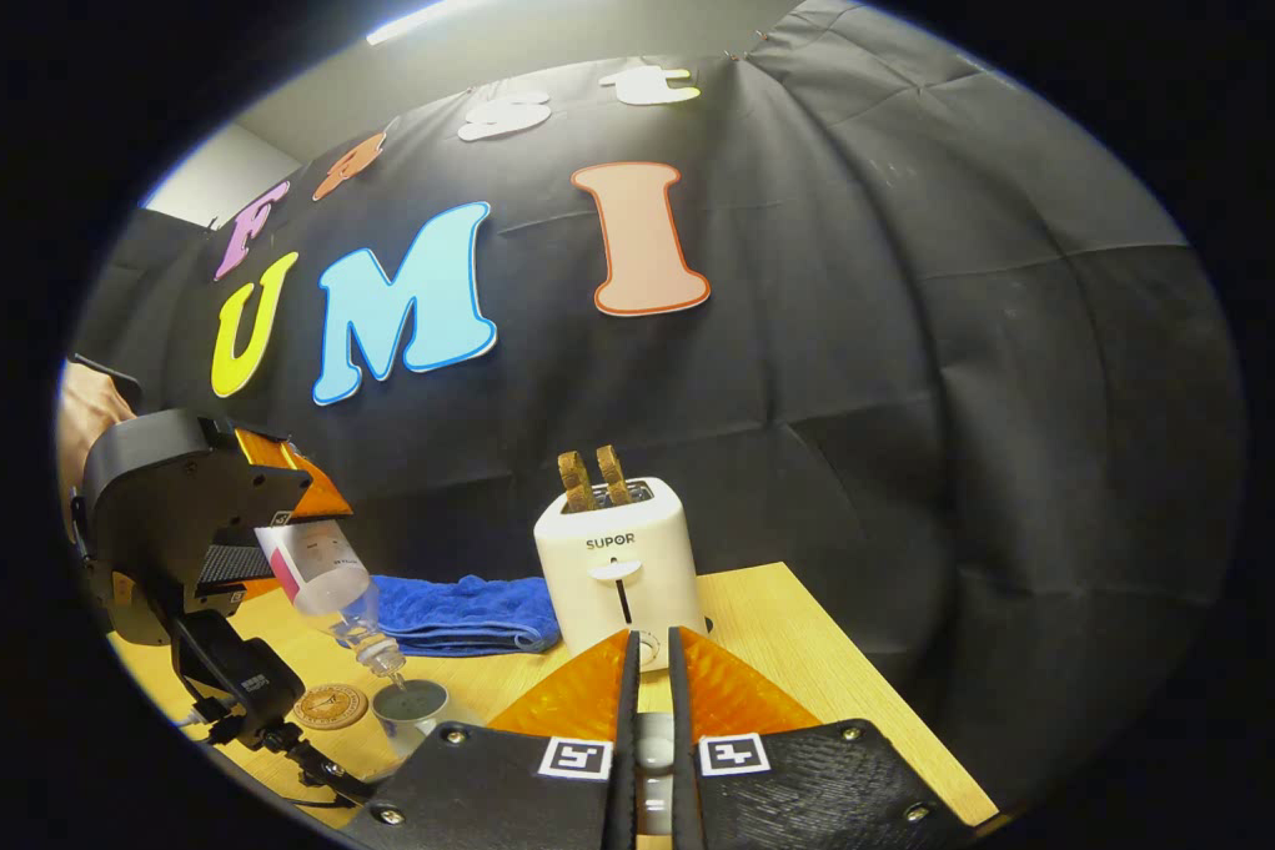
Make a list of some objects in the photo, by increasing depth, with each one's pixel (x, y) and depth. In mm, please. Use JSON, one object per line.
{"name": "white toaster", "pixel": [607, 569], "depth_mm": 279}
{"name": "blue towel", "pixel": [471, 615], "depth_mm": 382}
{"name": "colorful letter cutout", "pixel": [435, 280], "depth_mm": 467}
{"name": "colorful letter cutout", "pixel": [648, 273], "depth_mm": 495}

